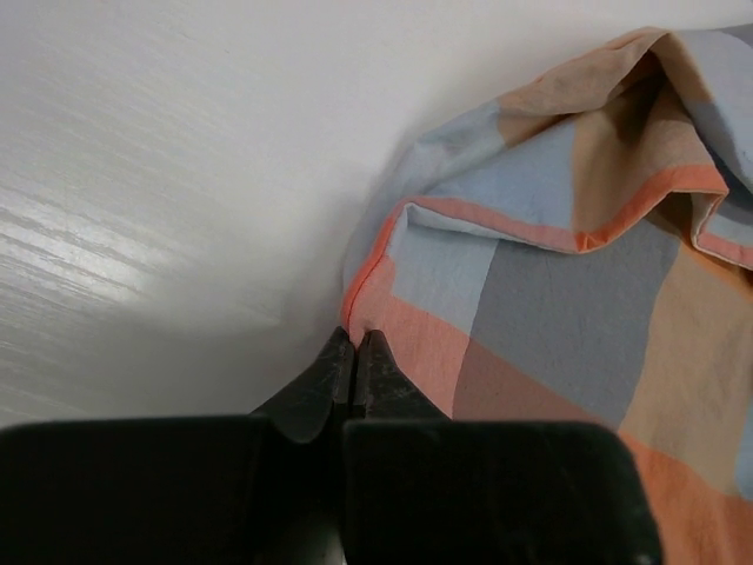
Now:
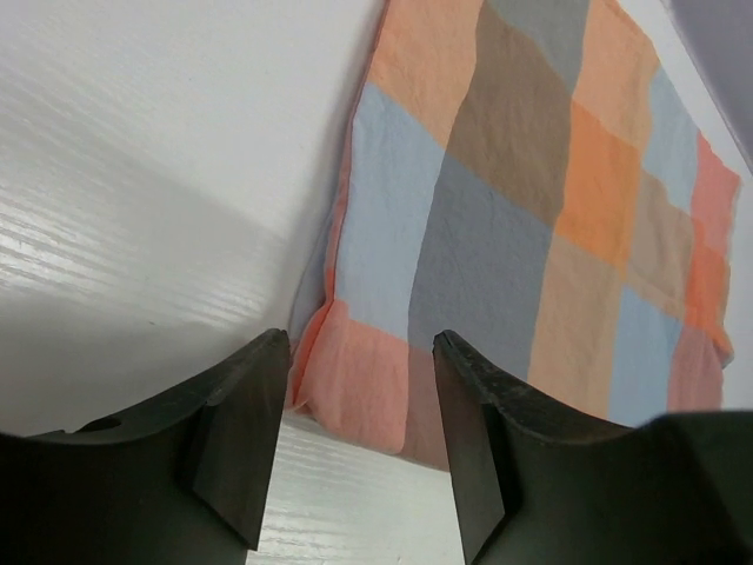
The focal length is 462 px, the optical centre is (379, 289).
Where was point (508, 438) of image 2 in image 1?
on the gripper
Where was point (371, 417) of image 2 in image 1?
out of view
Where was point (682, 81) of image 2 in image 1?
out of view
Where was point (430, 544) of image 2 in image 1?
out of view
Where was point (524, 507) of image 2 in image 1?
on the gripper
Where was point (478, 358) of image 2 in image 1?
on the gripper
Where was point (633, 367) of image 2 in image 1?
out of view
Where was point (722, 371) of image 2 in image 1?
out of view
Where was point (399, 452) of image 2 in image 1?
out of view
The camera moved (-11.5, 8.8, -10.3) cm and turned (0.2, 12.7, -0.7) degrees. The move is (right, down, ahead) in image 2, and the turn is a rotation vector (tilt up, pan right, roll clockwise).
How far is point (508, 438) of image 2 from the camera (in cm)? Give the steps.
Match in image 1: it moves with the camera, so can't triangulate
Depth: about 7.0 cm
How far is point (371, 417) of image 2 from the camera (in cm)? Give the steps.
Match in image 1: out of view, so can't triangulate
Depth: about 19.0 cm
